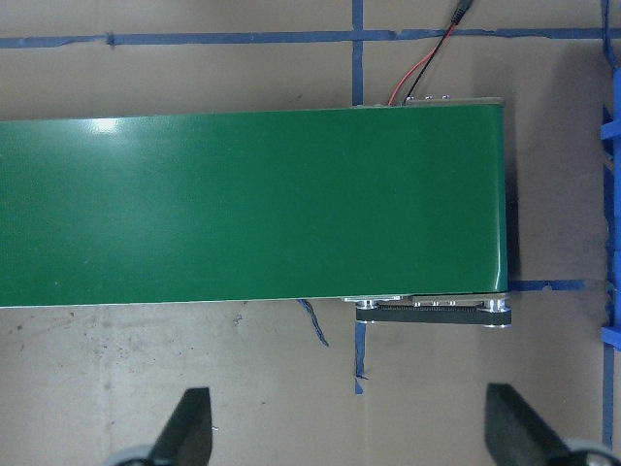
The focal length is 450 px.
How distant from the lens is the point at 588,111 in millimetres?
427

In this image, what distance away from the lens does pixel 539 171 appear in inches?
16.85

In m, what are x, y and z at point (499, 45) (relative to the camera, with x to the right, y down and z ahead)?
(0.177, -0.178, 0.426)

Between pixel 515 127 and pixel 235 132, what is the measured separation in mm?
264

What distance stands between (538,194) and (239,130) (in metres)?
0.28

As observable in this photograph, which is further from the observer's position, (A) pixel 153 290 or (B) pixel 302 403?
(B) pixel 302 403

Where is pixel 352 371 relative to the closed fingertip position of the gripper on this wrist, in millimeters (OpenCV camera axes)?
(27, 75, 273)

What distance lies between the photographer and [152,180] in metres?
0.36

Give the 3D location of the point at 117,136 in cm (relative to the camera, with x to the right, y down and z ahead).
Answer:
(-15.6, -7.7, 36.1)

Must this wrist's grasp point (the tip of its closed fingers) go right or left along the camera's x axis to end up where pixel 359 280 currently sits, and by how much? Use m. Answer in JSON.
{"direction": "right", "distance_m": 0.026}

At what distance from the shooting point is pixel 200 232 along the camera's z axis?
0.36 metres

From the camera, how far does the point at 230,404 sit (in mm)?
435

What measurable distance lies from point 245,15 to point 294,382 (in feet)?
1.16

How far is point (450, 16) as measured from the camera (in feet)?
1.40

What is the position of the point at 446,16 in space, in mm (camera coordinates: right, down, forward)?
(127, -205, 426)

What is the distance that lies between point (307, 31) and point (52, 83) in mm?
248

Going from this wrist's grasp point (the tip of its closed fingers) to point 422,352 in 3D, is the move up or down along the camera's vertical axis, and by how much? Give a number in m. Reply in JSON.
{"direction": "down", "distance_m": 0.057}

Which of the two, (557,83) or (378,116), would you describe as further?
(557,83)

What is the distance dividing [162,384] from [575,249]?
41.7 centimetres

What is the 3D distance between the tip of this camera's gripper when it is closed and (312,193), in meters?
0.22

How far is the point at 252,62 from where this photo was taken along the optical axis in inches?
16.86

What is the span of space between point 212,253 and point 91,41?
24.9cm

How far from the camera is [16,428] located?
438mm

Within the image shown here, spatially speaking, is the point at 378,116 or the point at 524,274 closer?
the point at 378,116

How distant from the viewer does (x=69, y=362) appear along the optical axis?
0.44 metres
